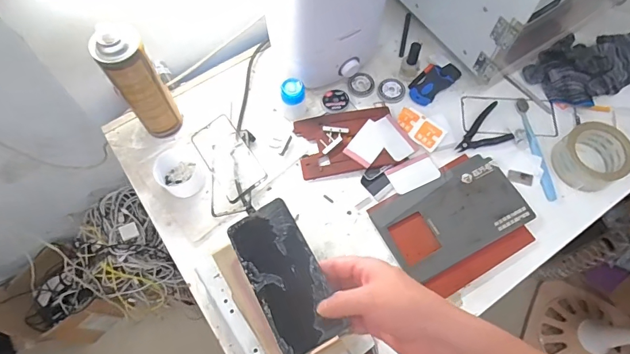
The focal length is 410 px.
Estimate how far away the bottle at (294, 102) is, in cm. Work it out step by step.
Edge pixels: (290, 77), (297, 119)
Physical span across the line of sight ~ 7.1 cm
Apparent span = sqrt((297 - 290)**2 + (119 - 77)**2) = 43 px
Distance = focal length * physical span / apparent span = 410 * 7.1 / 43 = 67.7 cm
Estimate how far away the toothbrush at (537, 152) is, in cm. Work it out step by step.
Edge pixels: (519, 98), (553, 201)
Physical span across the line of sight ~ 18.2 cm
Apparent span = sqrt((553 - 519)**2 + (201 - 98)**2) = 108 px
Distance = focal length * physical span / apparent span = 410 * 18.2 / 108 = 69.1 cm
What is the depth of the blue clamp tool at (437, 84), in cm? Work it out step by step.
Edge pixels: (411, 100), (452, 64)
Physical span across the line of sight ~ 9.8 cm
Apparent span = sqrt((452 - 411)**2 + (100 - 64)**2) = 55 px
Distance = focal length * physical span / apparent span = 410 * 9.8 / 55 = 73.1 cm
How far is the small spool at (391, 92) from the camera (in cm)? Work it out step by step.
Edge pixels: (377, 90), (406, 90)
Physical span across the line of sight ~ 5.1 cm
Apparent span = 406 - 377 = 29 px
Distance = focal length * physical span / apparent span = 410 * 5.1 / 29 = 72.1 cm
